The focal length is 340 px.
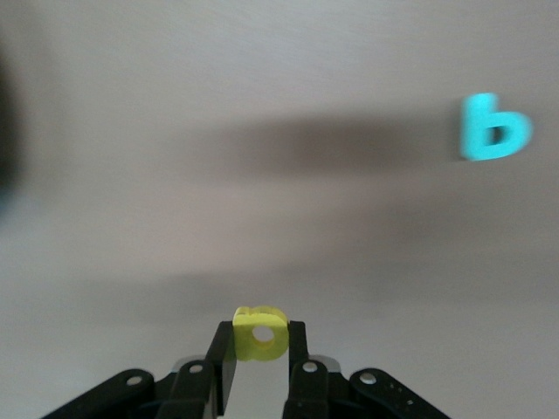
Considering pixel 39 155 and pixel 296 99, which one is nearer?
pixel 296 99

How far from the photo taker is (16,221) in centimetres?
21.0

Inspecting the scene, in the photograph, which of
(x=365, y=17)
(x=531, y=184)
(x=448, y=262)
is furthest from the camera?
(x=448, y=262)

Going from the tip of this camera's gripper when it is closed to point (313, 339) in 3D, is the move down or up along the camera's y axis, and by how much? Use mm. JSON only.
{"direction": "down", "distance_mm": 21}

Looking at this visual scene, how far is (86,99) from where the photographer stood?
0.178 meters

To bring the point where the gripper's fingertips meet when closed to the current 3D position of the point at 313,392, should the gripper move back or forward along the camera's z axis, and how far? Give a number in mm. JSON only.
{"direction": "back", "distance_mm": 65}

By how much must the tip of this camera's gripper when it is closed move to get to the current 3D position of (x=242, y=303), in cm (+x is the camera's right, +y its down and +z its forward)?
(-1.5, -0.4, 5.3)

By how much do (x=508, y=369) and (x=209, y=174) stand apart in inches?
8.91

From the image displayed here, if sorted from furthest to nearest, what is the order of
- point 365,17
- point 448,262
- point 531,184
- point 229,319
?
point 229,319 → point 448,262 → point 531,184 → point 365,17

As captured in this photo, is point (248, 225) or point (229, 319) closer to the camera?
point (248, 225)

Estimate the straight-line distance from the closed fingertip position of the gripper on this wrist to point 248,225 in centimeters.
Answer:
6.4

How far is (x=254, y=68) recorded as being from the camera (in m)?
0.164

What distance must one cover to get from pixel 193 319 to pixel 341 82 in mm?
172

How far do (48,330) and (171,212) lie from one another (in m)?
0.142

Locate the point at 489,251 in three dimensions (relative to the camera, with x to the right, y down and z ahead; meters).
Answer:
(0.116, 0.022, 0.189)

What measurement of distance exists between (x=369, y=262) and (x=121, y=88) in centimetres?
16.5

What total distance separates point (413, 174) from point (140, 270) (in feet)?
0.569

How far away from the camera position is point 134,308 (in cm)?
22.7

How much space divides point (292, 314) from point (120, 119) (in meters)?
0.153

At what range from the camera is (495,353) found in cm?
21.4

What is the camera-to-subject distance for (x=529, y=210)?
0.178m

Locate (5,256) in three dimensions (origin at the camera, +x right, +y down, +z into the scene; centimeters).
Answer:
(-18.2, 2.8, 22.1)

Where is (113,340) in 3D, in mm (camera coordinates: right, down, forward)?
(-121, 90, 240)

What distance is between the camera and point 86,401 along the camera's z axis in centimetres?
9.9

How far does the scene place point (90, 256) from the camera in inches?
8.45

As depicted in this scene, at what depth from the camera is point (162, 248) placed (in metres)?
0.207
